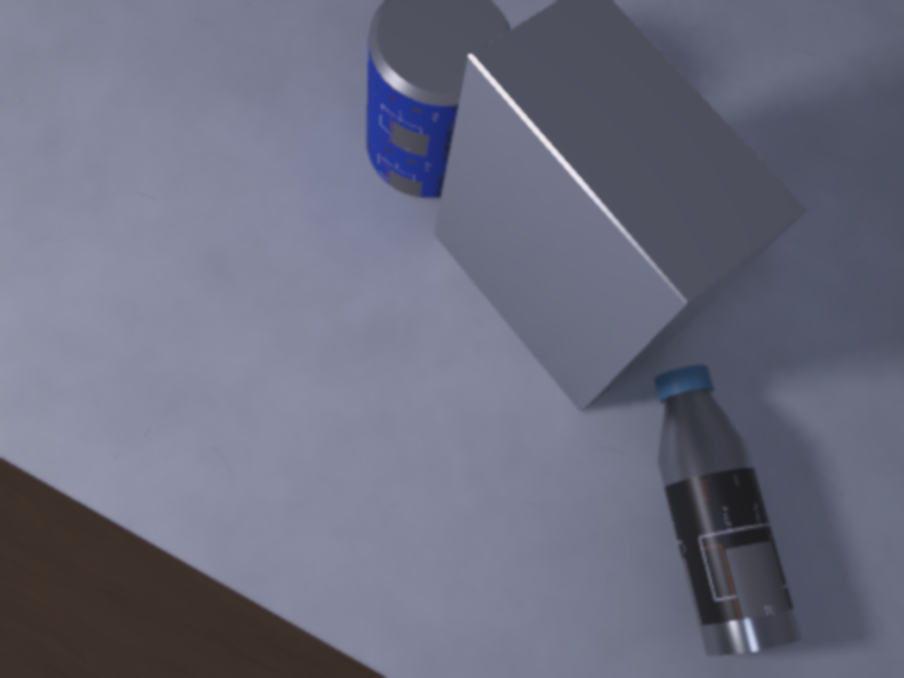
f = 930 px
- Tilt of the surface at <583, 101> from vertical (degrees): 90
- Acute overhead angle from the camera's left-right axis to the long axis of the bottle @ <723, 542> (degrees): 79
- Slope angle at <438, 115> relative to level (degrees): 90
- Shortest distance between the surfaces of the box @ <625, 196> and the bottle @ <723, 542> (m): 0.01
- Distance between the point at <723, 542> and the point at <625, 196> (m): 0.20
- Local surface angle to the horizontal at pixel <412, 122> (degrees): 90
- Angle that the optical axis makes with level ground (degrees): 71
